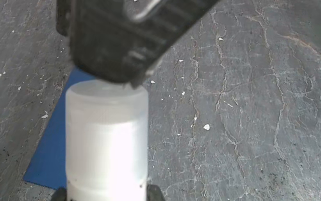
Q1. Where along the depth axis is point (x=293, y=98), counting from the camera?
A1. About 38.7 centimeters.

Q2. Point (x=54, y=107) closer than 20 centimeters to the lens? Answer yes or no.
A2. no

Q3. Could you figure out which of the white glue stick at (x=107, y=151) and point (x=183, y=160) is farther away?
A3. Point (x=183, y=160) lies farther out.

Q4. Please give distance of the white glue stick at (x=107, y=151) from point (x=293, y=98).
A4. Approximately 36.4 centimeters.

